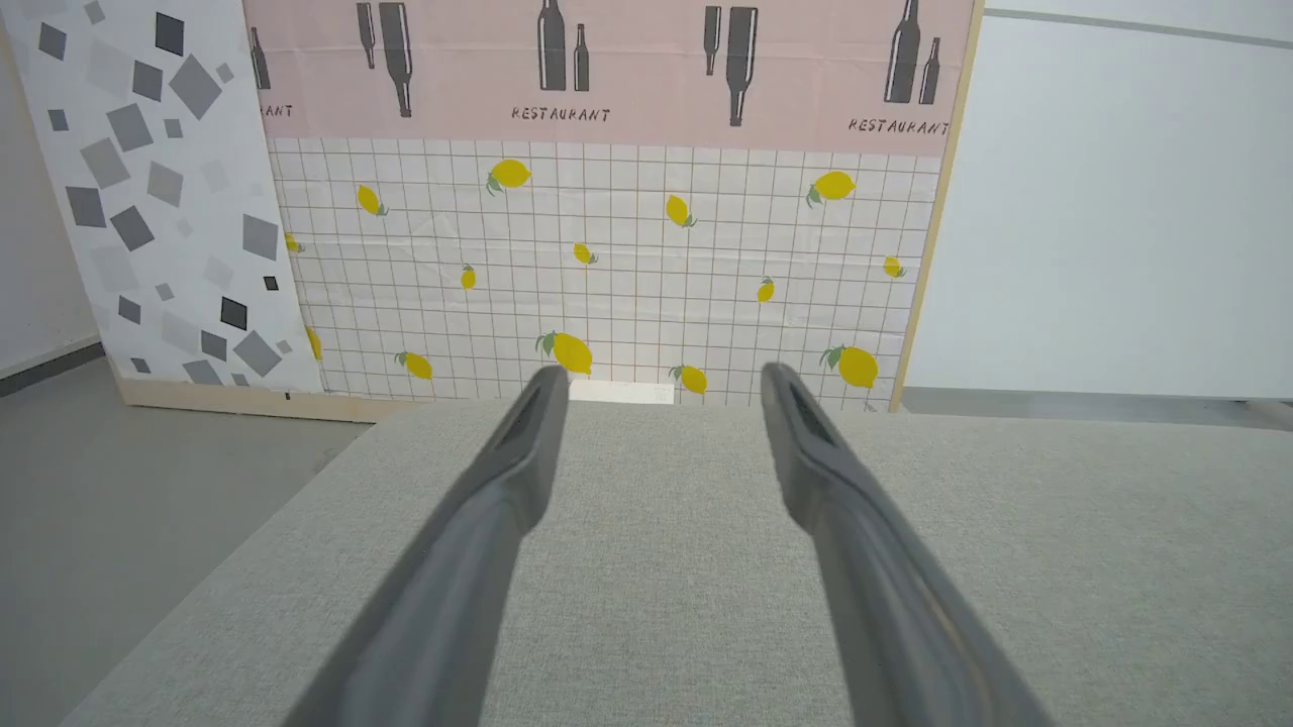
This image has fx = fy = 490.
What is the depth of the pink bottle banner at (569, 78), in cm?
84.4
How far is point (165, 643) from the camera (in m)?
0.263
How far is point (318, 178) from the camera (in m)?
0.899
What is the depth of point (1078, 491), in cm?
37.4
